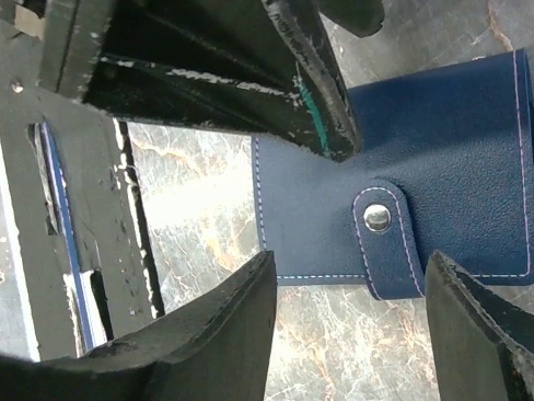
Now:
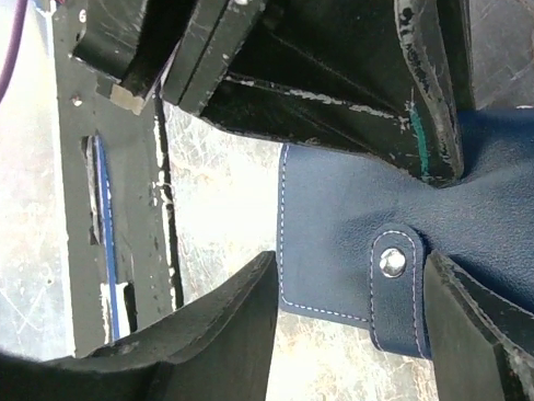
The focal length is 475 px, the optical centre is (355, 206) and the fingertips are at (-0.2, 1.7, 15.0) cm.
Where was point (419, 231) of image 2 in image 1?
[399, 185]
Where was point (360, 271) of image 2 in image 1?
[345, 231]
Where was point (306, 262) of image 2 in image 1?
[290, 231]
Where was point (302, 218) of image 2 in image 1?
[280, 190]
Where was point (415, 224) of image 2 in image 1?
[394, 179]
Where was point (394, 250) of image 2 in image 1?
[377, 205]
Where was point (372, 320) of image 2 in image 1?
[365, 275]
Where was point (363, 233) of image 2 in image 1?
[343, 195]
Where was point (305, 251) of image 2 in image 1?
[287, 220]
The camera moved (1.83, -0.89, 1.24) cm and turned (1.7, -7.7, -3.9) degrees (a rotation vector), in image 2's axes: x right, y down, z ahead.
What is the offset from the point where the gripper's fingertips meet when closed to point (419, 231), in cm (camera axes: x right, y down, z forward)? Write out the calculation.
In image 1: (399, 185)
Lens distortion: small
Corrected for the turn = (399, 185) rotated by (-1.7, 7.7, 3.9) degrees = (465, 204)
Parallax in x = 465 - 419 = 46 px
Pixels from centre = 465 - 355 = 110 px
Depth = (focal length × move right - pixels from centre × move ahead) / parallax = (475 × 1.83 - 110 × 1.24) / 46 = (869.25 - 136.4) / 46 = 732.85 / 46 = 15.9 cm
Right of the camera = (x - centre x) × depth / focal length = (419 - 355) × 15.9 / 475 = 2.1 cm
Down from the camera = (y - centre y) × depth / focal length = (231 - 206) × 15.9 / 475 = 0.8 cm
Offset = (right, down, depth) - fingertips = (2.1, 0.8, 15.9) - (-0.2, 1.7, 15.0) = (2.3, -0.9, 0.9) cm
Between the fingers? maybe
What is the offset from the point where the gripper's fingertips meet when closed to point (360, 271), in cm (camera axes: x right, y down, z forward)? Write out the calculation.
In image 1: (345, 231)
Lens distortion: small
Corrected for the turn = (345, 231) rotated by (-1.7, 7.7, 3.9) degrees = (407, 247)
Parallax in x = 407 - 360 = 47 px
Pixels from centre = 407 - 355 = 52 px
Depth = (focal length × move right - pixels from centre × move ahead) / parallax = (475 × 1.83 - 52 × 1.24) / 47 = (869.25 - 64.48) / 47 = 804.77 / 47 = 17.1 cm
Right of the camera = (x - centre x) × depth / focal length = (360 - 355) × 17.1 / 475 = 0.2 cm
Down from the camera = (y - centre y) × depth / focal length = (271 - 206) × 17.1 / 475 = 2.3 cm
Offset = (right, down, depth) - fingertips = (0.2, 2.3, 17.1) - (-0.2, 1.7, 15.0) = (0.4, 0.6, 2.1) cm
Between the fingers? no
